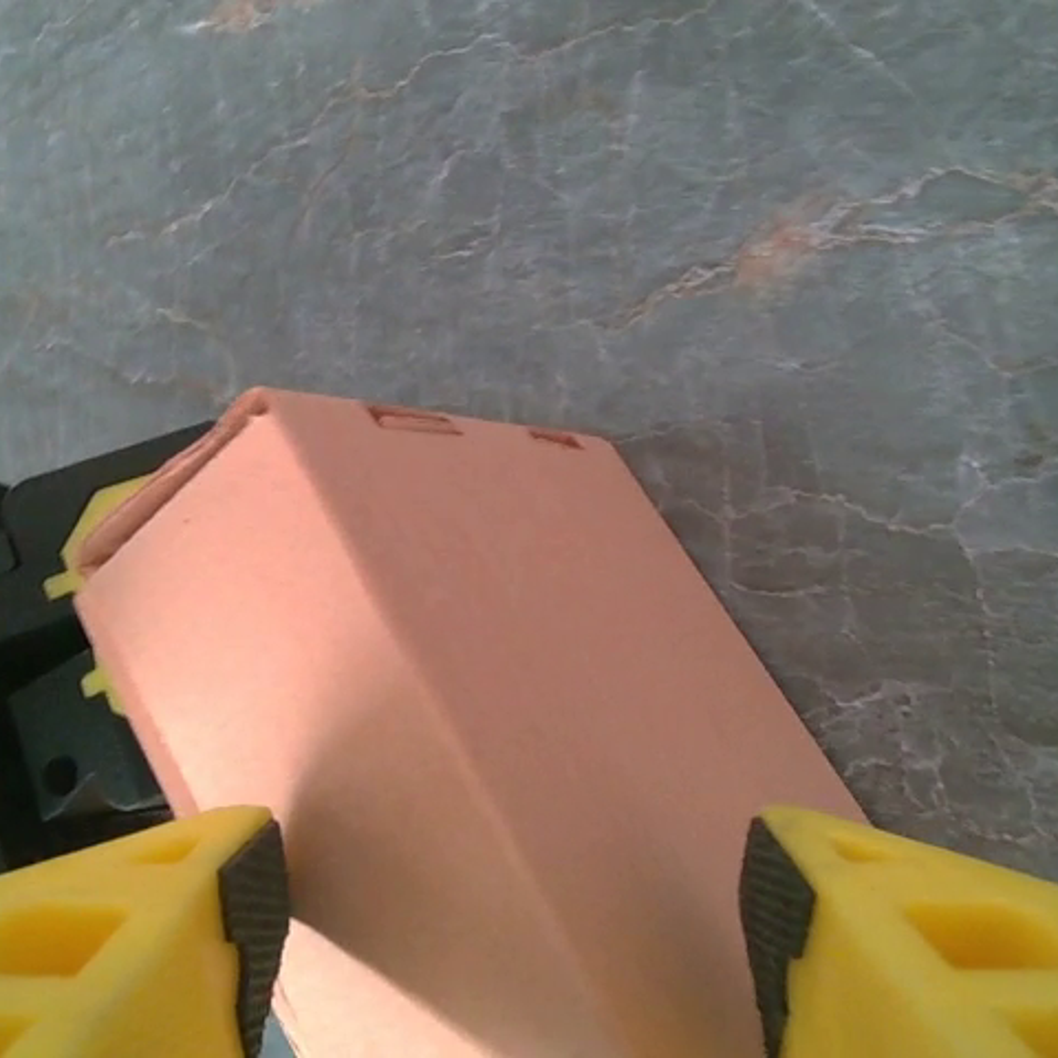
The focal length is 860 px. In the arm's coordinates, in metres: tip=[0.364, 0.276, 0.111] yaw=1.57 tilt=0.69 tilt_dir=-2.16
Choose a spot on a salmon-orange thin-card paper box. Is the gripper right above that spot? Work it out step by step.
Salmon-orange thin-card paper box: pixel (424, 633)
Where the gripper would land: (512, 845)
Offset right in the picture ≈ -0.010 m
Offset up in the picture ≈ 0.022 m
Picture right, in the arm's axes = (cos(yaw), sin(yaw)) = (cos(1.57), sin(1.57)) = (0.001, 1.000)
Picture up, in the arm's axes = (-sin(yaw), cos(yaw)) = (-1.000, 0.001)
Move = offset right * picture right + offset up * picture up = -0.010 * (0.001, 1.000) + 0.022 * (-1.000, 0.001) = (-0.022, -0.010) m
Goal = tip + move = (0.364, 0.276) + (-0.022, -0.010) = (0.342, 0.266) m
Distance to move = sqrt((-0.022)^2 + (-0.010)^2) = 0.024 m
Lined up (within 0.02 m)? 0.024 >= 0.02, so no
